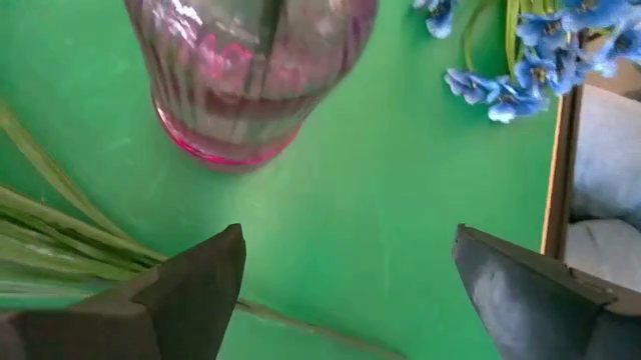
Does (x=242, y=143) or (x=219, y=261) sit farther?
(x=242, y=143)

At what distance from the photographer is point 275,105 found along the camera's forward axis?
7.8 centimetres

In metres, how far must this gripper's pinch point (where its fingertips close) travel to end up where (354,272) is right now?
0.06

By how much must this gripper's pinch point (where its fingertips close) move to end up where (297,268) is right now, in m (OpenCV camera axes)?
(-0.022, 0.022, 0.048)

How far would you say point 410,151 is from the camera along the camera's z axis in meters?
0.19

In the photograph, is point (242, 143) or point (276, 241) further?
point (276, 241)

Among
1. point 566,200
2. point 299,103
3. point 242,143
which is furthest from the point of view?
point 566,200

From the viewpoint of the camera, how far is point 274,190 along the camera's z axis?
0.16m

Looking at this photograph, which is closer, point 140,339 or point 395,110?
point 140,339

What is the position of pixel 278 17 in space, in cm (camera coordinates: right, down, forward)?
(-0.9, -3.2, 6.2)

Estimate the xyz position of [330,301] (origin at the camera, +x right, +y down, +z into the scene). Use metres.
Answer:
(0.003, 0.059, 0.160)

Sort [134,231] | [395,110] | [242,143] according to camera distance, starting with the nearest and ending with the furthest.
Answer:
1. [242,143]
2. [134,231]
3. [395,110]

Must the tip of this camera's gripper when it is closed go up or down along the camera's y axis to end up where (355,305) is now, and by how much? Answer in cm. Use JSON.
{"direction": "down", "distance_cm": 4.3}

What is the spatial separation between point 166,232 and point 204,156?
0.124 feet

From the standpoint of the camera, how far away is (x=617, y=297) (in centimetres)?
6.0

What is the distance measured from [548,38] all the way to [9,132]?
0.894 feet

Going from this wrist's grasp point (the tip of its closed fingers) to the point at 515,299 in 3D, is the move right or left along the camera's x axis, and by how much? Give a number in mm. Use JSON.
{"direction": "right", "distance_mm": 36}

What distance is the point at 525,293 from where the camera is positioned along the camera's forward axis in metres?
0.07

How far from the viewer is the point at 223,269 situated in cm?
8.7

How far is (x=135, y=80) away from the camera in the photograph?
143mm

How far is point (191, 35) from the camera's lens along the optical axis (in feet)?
0.21

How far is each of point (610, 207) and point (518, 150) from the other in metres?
0.44

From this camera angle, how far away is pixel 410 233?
0.18m

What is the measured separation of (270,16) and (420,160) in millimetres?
146

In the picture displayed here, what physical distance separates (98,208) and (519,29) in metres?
0.25

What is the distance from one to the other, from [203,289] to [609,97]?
0.67 meters

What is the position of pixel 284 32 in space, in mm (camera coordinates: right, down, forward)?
(-8, -30, 64)
